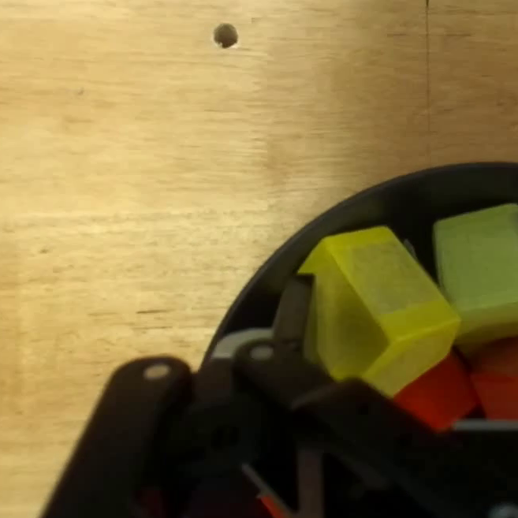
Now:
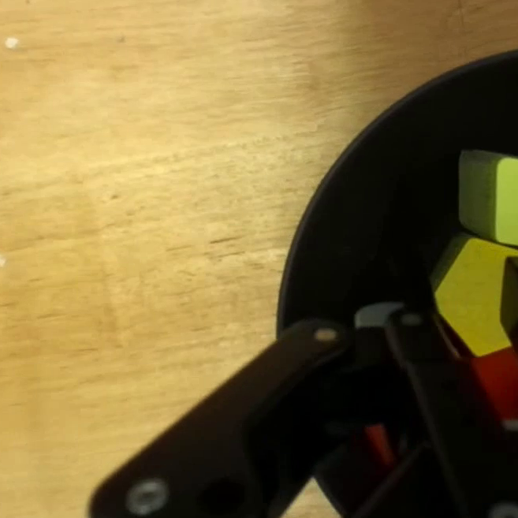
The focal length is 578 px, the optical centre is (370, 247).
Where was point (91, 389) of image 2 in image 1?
out of view
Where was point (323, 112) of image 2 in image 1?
[276, 192]
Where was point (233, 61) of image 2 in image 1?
[192, 129]
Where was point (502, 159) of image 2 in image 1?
moved
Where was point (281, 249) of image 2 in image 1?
[211, 329]
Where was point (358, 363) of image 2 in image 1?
on the gripper
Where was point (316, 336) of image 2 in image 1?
on the gripper
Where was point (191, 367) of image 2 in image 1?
hidden
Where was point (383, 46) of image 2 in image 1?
[346, 134]
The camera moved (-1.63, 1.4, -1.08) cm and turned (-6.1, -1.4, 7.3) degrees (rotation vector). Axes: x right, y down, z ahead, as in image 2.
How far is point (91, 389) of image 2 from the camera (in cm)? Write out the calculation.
In image 1: out of view, so can't triangulate
Depth by eye ~ 24.1 cm
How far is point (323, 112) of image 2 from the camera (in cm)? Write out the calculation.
In image 1: (276, 192)
Lens distortion: small
Corrected for the turn = (276, 192) rotated by (6.1, 1.4, -7.3) degrees = (279, 141)
Parallax in x = 279 - 323 = -44 px
Pixels from centre = 279 - 370 = -91 px
Depth = (focal length * move right - pixels from centre * move ahead) / parallax = (578 * (-1.63) - (-91) * (-1.08)) / (-44) = (-942.14 - 98.28) / (-44) = -1040.42 / (-44) = 23.6 cm
